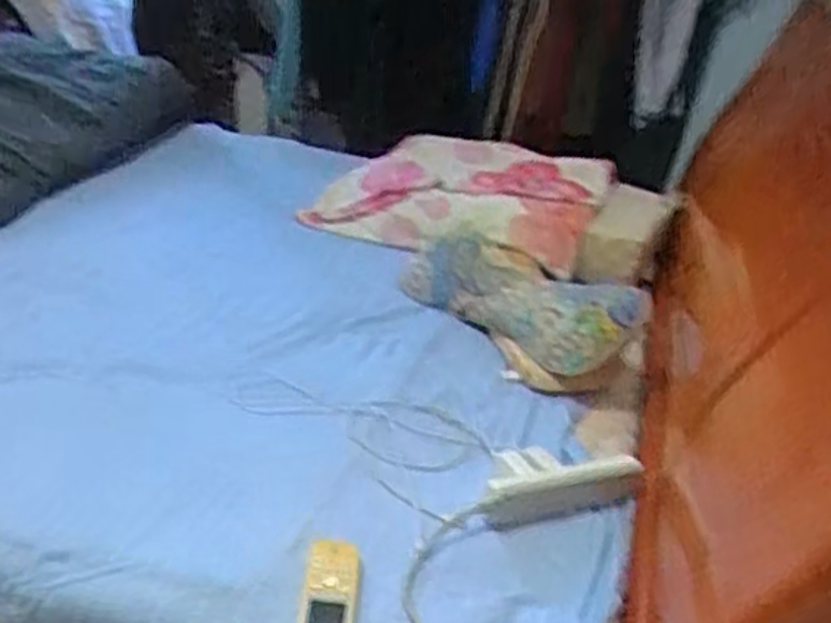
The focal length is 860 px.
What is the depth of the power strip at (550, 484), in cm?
105.3
